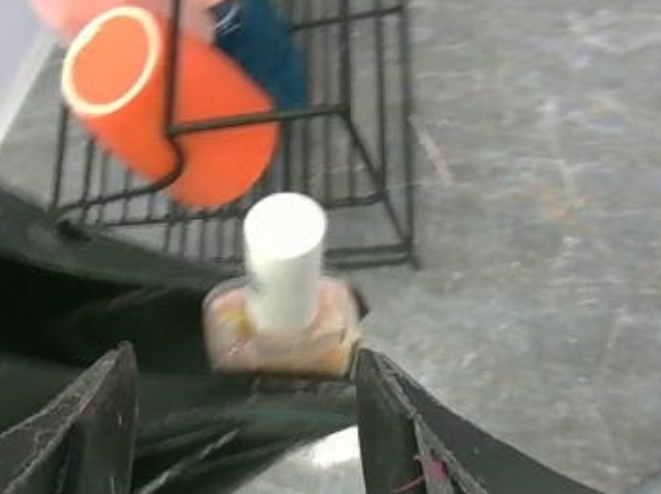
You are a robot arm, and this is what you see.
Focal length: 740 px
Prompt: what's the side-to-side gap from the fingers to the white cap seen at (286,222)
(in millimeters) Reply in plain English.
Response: Measured left/right from the fingertips, the white cap seen at (286,222) sits 8 millimeters right.

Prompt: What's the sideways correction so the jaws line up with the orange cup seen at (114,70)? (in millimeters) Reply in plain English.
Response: The lateral move that lines the hand up with the orange cup seen at (114,70) is 64 millimeters left.

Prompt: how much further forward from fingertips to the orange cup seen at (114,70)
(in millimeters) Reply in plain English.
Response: The axial distance from the jaws to the orange cup seen at (114,70) is 222 millimeters.

